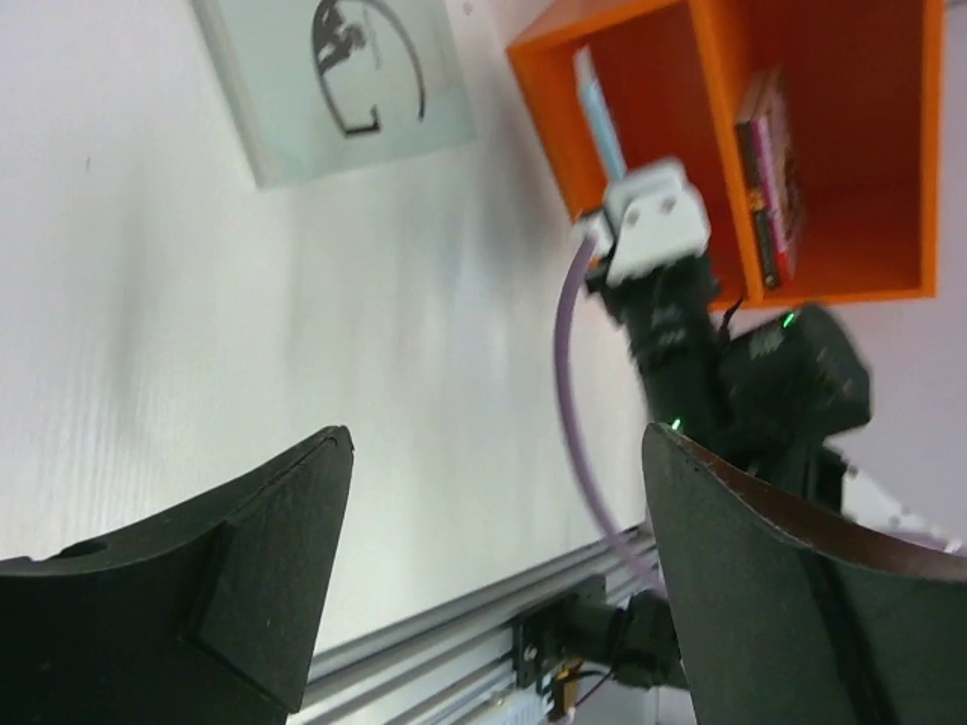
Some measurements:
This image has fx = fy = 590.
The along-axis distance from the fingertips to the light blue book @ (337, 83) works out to 30.0 centimetres.
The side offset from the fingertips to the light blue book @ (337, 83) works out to 10.3 centimetres left.
